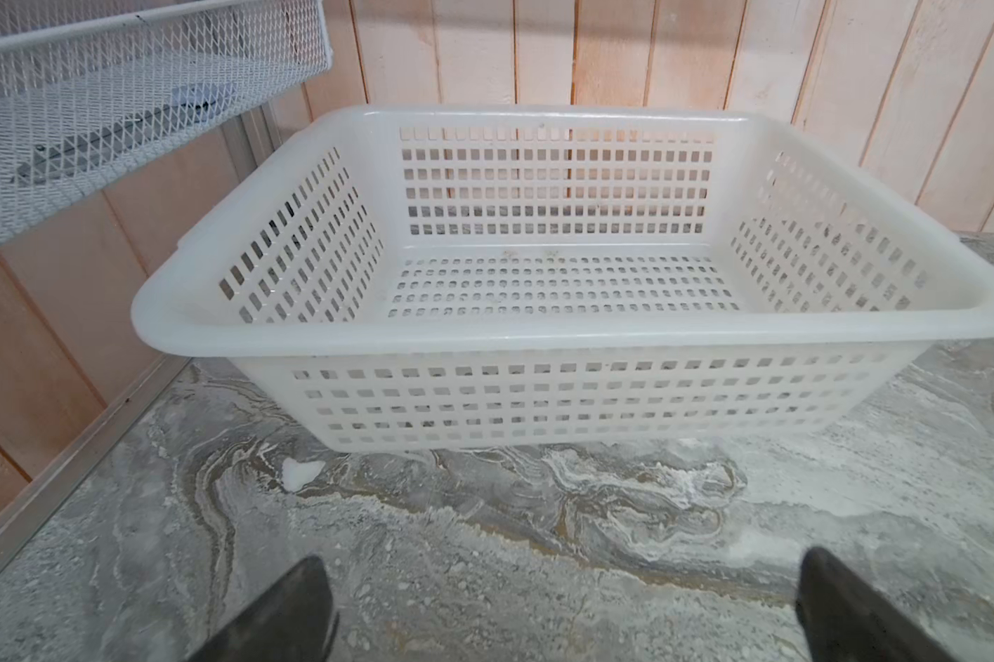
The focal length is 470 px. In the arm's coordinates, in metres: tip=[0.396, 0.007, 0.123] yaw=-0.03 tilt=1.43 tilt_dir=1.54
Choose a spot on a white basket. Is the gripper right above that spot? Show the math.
White basket: pixel (461, 276)
Spot straight below the gripper: below the picture
Error right in the picture ~ -0.074 m
Error up in the picture ~ 0.268 m
Picture right, in the arm's axes = (cos(yaw), sin(yaw)) = (cos(-0.03), sin(-0.03)) = (1.000, -0.030)
Picture up, in the arm's axes = (-sin(yaw), cos(yaw)) = (0.030, 1.000)
Move = error right * picture right + error up * picture up = -0.074 * (1.000, -0.030) + 0.268 * (0.030, 1.000) = (-0.066, 0.270) m
Target = tip + move = (0.396, 0.007) + (-0.066, 0.270) = (0.330, 0.277) m
Distance to move = sqrt((-0.066)**2 + 0.270**2) = 0.278 m
Lined up (within 0.02 m)? 0.278 >= 0.02, so no
